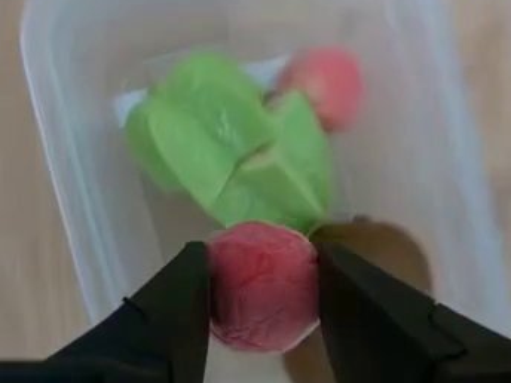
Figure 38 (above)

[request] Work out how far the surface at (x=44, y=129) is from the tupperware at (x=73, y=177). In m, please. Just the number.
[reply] 0.020
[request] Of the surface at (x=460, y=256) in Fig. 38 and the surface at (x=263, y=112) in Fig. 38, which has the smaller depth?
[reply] surface at (x=263, y=112) in Fig. 38
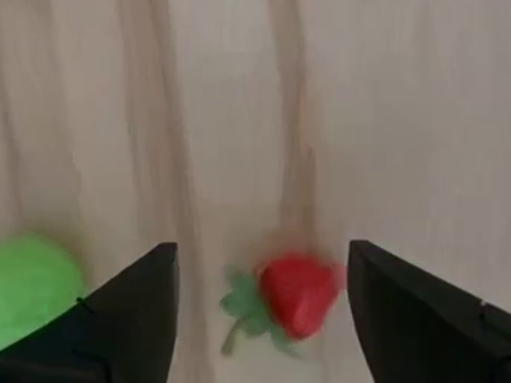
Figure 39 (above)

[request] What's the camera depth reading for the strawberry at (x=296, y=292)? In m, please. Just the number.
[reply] 0.176
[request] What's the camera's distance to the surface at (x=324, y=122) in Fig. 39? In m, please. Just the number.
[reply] 0.182
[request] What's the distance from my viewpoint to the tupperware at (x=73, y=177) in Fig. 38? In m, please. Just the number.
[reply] 0.173
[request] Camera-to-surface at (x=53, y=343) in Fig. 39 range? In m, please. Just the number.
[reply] 0.060
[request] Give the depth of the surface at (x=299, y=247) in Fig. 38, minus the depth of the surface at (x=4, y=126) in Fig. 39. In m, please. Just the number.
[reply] -0.083
